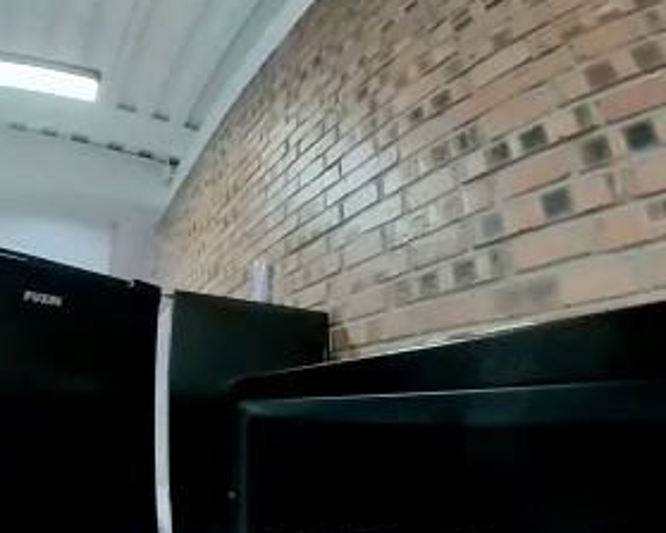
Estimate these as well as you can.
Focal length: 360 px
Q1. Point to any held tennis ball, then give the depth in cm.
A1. I can't see the held tennis ball here.

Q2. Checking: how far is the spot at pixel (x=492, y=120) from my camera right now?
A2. Somewhere near 61.6 centimetres.

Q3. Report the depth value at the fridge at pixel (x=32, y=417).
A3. Estimated at 35.8 centimetres.

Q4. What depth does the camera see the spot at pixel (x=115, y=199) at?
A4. It's roughly 270.3 centimetres from the lens.

